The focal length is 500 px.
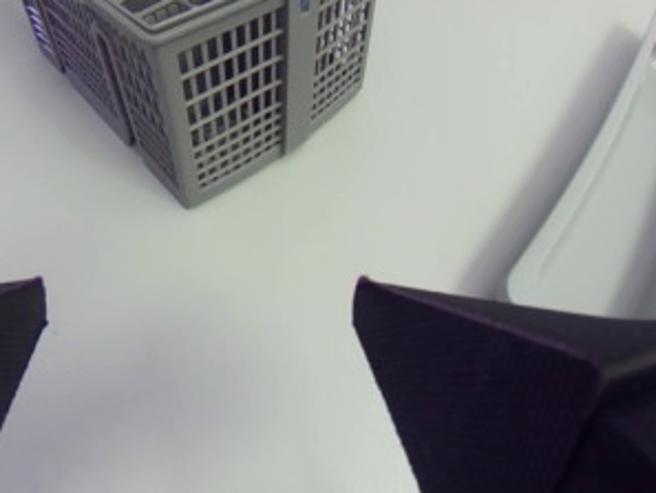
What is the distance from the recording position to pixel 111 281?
23.8cm

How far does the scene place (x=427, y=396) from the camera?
0.08 m

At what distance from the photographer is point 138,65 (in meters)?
0.19

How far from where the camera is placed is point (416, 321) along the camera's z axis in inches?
3.34

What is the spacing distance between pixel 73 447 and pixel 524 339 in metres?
0.21

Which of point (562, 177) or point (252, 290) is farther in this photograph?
point (562, 177)

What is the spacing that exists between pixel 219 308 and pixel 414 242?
0.11 m

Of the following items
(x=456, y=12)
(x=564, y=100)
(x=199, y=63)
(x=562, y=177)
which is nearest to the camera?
(x=199, y=63)

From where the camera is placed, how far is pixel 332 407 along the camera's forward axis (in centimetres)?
22.1

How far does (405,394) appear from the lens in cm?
8.9

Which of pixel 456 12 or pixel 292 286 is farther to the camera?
pixel 456 12

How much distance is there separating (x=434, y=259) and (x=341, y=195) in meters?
0.06

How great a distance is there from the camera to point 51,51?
0.29 meters

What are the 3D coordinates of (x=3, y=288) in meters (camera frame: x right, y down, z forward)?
(-0.058, 0.010, 0.078)

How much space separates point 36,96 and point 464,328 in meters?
0.34

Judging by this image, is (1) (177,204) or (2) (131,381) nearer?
(2) (131,381)

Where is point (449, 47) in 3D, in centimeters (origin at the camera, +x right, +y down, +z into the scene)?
(9.9, -14.5, 35.7)

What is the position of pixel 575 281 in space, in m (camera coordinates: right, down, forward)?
(0.141, 0.025, 0.261)

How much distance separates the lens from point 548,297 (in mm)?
255

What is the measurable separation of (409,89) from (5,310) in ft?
0.99

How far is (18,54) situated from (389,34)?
0.30 metres

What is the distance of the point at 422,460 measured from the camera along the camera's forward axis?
0.08 m

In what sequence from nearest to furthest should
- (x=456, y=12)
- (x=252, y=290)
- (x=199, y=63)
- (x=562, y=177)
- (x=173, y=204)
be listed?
1. (x=199, y=63)
2. (x=252, y=290)
3. (x=173, y=204)
4. (x=562, y=177)
5. (x=456, y=12)
